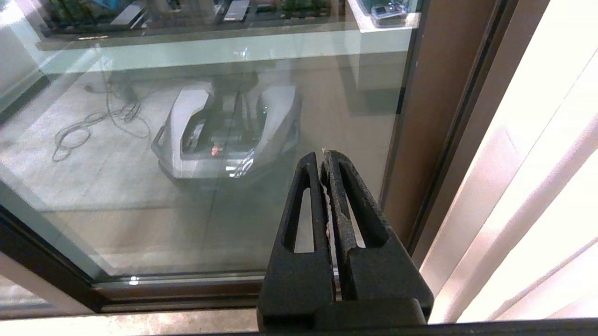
how far away is the spot at pixel <61, 317> from the camera in this shot
Use mm. Leave out the unit.
1047

